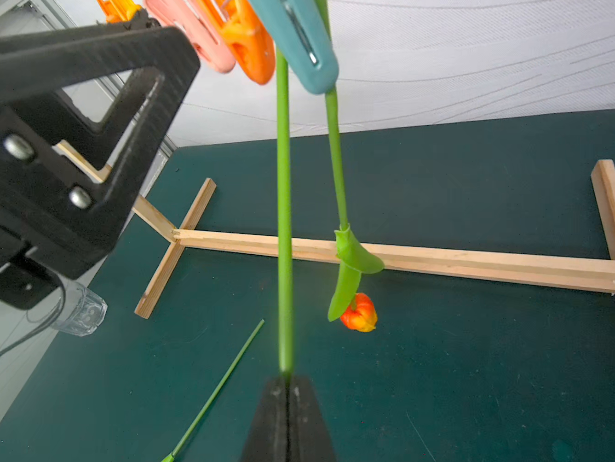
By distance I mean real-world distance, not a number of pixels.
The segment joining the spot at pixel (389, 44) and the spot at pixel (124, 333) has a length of 60.3 cm.
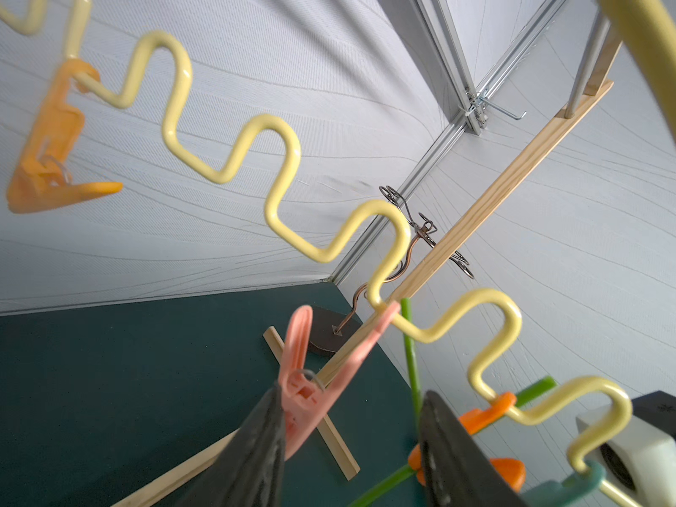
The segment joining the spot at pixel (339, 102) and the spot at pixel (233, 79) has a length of 17.1 cm.
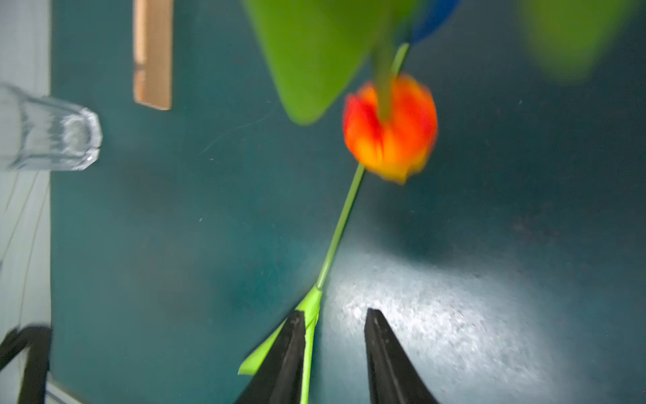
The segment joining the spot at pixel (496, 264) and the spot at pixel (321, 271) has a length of 11.2 cm.
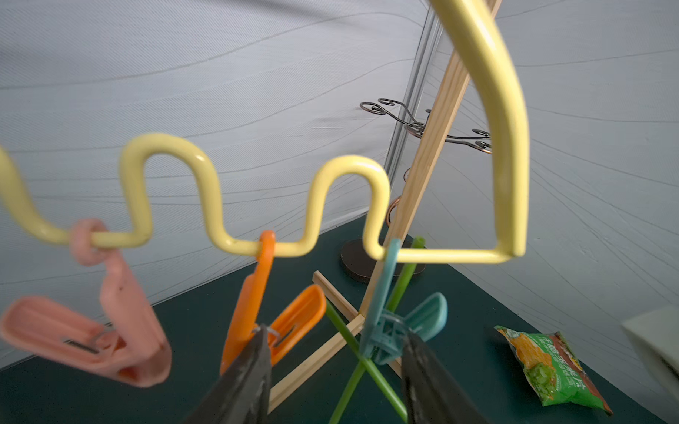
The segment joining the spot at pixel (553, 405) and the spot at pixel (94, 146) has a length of 76.4 cm.
